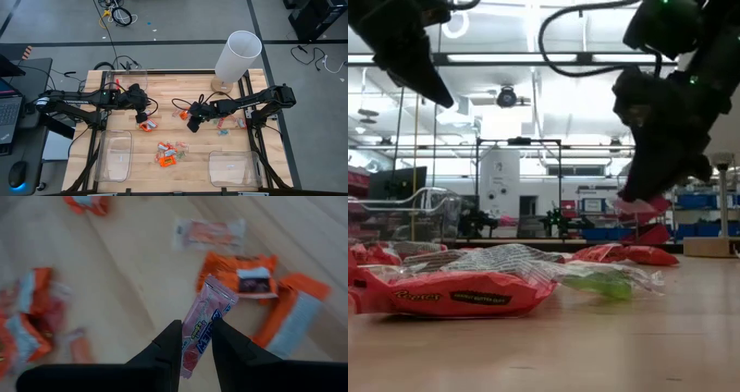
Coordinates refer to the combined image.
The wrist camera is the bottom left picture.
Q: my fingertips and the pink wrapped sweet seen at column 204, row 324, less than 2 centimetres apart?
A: yep
